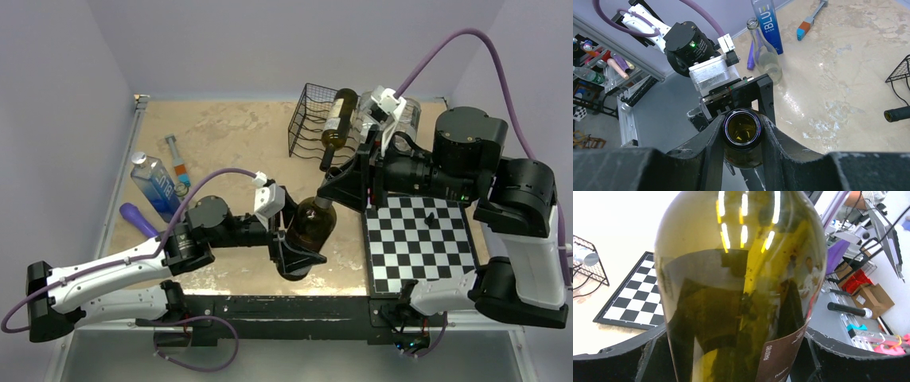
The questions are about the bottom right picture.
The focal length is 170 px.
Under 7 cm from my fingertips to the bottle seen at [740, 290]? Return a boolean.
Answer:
False
